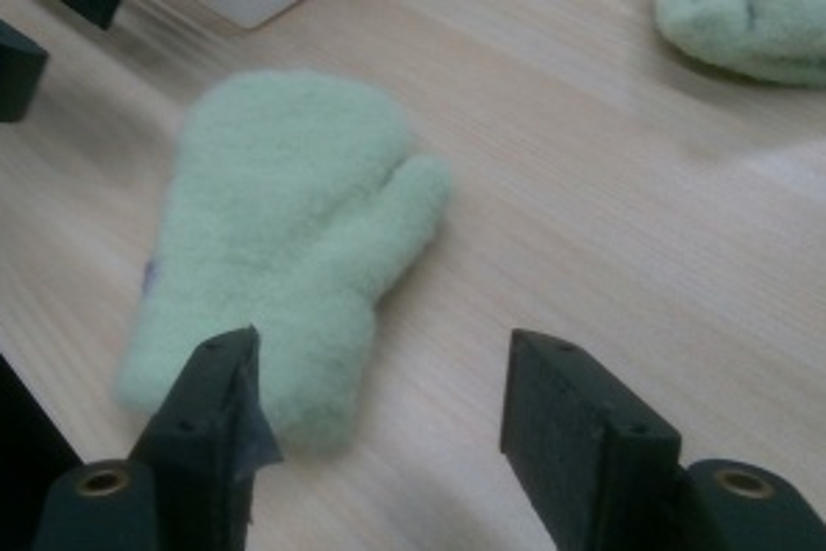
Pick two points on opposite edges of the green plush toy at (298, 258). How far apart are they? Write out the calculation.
Real size ≈ 6.2 cm
Edge pixels: (164, 223), (393, 283)
Size in pixels = sqrt((393 - 164)^2 + (283 - 223)^2) = 237 px
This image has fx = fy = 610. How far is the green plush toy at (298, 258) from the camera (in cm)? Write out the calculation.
Distance = focal length * real size / size in pixels = 610 * 6.2 / 237 = 16.0 cm
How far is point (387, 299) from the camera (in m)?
0.17
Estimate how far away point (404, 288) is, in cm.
16.7
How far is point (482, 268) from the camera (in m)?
0.17
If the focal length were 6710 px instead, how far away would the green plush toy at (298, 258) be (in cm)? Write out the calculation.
Distance = focal length * real size / size in pixels = 6710 * 6.2 / 237 = 175.5 cm
